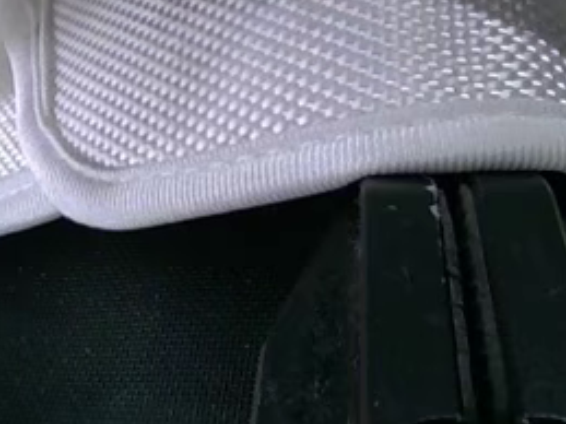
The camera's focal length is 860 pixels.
Is the spot at (287, 344) or the spot at (315, 184) the nearer one?
The spot at (287, 344)
Can you measure the spot at (309, 149) to the spot at (3, 401)?
6.2 centimeters
Which lies at a shorter distance from the camera: the spot at (127, 219) or the spot at (88, 278)?
The spot at (127, 219)
From where this photo was taken, how far away is the spot at (309, 149)?
8.7 centimeters
Straight-line distance, the spot at (88, 278) to the spot at (287, 344)?
6.1 centimeters
I need the actual distance from the spot at (127, 219) to the spot at (315, 184), not the on-screen one.
2.4 centimeters
